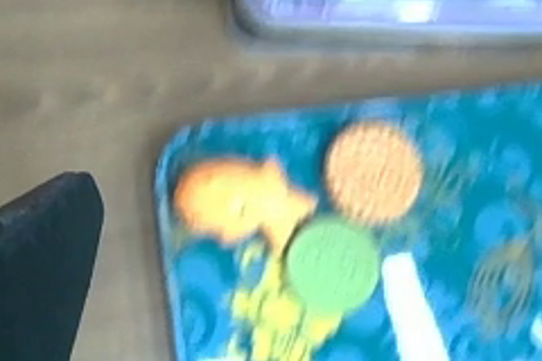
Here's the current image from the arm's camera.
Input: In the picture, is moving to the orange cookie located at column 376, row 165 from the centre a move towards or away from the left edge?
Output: Away from.
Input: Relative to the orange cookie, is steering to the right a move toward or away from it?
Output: Toward.
